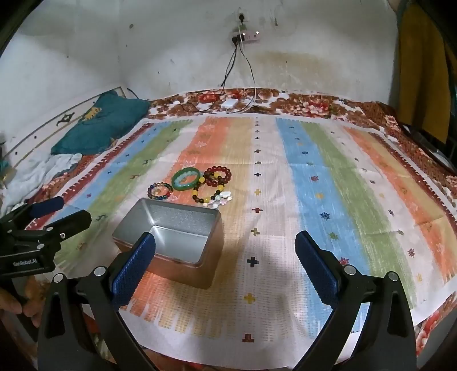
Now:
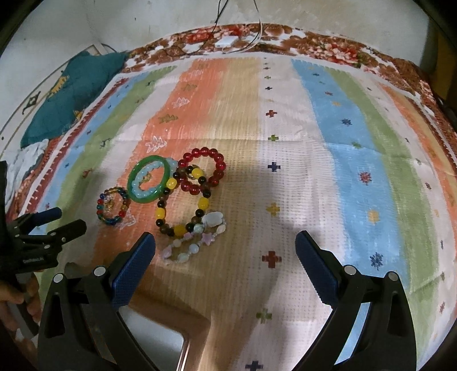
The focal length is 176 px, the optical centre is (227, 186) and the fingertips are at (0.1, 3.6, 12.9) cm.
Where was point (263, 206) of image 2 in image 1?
[251, 190]
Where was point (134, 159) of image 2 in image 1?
[173, 171]
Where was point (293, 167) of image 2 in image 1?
[268, 174]
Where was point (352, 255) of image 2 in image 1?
[304, 210]
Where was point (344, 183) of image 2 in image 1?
[298, 180]
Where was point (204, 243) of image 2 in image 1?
[220, 204]
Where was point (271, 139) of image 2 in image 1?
[256, 163]
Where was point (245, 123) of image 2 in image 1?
[242, 157]
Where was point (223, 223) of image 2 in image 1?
[230, 196]
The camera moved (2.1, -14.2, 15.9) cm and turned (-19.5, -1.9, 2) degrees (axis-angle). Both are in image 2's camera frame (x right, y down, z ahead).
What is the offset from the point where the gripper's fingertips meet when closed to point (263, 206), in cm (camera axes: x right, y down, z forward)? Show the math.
In image 1: (251, 190)
Lens distortion: small
With the camera's turn undone = (251, 190) rotated by (19.5, 1.9, -2) degrees = (258, 127)
Parallax in y = 127 - 206 = -79 px
Pixels from centre = 127 - 186 = -59 px
Depth = (focal length * move down - pixels from centre * move ahead) / parallax = (176 * (-14.2) - (-59) * 15.9) / (-79) = (-2499.2 - (-938.1)) / (-79) = -1561.1 / (-79) = 19.8 cm
Right of the camera = (x - centre x) * depth / focal length = (263 - 227) * 19.8 / 176 = 4.1 cm
Down from the camera = (y - centre y) * depth / focal length = (206 - 186) * 19.8 / 176 = 2.2 cm
Offset = (right, down, depth) - fingertips = (4.1, 2.2, 19.8) - (0.1, 3.6, 12.9) = (4.0, -1.4, 6.9) cm
Is that point where the fingertips would close? no
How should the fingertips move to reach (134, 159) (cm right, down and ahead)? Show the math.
In image 1: (173, 171)
Lens distortion: large, but it has little effect on this depth
With the camera's turn undone = (173, 171) rotated by (19.5, 1.9, -2) degrees = (173, 109)
Parallax in y = 109 - 159 = -50 px
Pixels from centre = 109 - 186 = -77 px
Depth = (focal length * move down - pixels from centre * move ahead) / parallax = (176 * (-14.2) - (-77) * 15.9) / (-50) = (-2499.2 - (-1224.3)) / (-50) = -1274.9 / (-50) = 25.5 cm
Right of the camera: about -15.2 cm
Down from the camera: about -4.6 cm
Offset = (right, down, depth) - fingertips = (-15.2, -4.6, 25.5) - (0.1, 3.6, 12.9) = (-15.3, -8.2, 12.6) cm
Is that point where the fingertips would close? no
